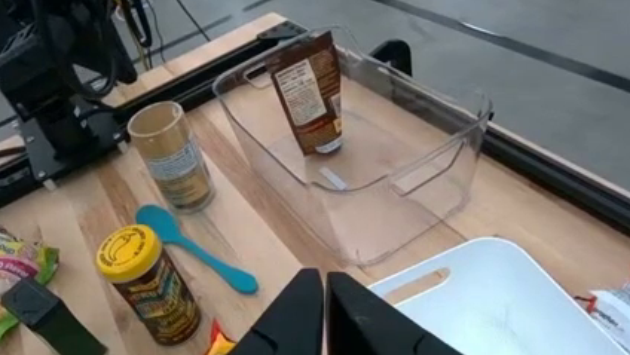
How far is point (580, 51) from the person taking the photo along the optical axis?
2329 mm

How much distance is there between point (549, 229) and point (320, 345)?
420mm

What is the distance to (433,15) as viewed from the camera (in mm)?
2865

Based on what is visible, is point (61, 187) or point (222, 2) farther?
point (222, 2)

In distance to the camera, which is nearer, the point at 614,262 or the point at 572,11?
the point at 614,262

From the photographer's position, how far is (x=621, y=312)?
0.322m

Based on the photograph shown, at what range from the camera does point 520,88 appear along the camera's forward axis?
2.202 metres

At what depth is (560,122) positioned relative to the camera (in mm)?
1988

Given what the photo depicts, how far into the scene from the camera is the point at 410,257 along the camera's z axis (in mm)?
440

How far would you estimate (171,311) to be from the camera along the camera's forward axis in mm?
383

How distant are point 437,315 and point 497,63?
2.255m

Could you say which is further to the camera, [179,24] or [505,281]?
[179,24]

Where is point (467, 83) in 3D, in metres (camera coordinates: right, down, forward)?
(0.692, -0.424, 2.298)

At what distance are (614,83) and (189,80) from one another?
199.1cm

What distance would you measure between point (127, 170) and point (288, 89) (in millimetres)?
250

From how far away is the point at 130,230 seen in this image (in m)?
0.364

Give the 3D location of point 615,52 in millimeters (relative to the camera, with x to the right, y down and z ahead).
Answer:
(1328, -548, 2267)
